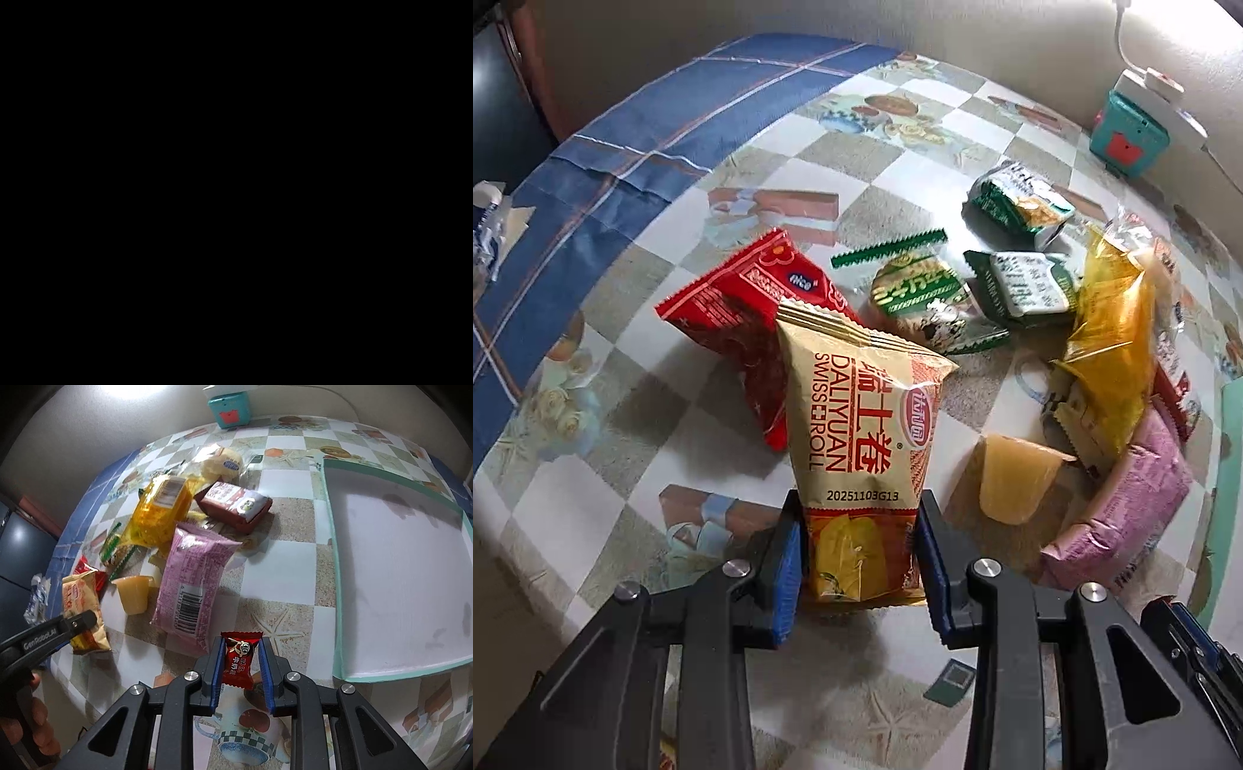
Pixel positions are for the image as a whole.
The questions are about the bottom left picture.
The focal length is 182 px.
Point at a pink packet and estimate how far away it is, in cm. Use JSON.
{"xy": [194, 586], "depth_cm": 13.3}
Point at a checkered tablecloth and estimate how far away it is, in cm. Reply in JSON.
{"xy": [283, 574], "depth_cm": 16.2}
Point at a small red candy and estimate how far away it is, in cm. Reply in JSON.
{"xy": [239, 660], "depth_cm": 11.4}
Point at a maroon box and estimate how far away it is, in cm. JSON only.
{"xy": [234, 504], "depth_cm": 16.6}
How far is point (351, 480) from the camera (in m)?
0.17
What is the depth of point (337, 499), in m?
0.17
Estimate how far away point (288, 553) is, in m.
0.17
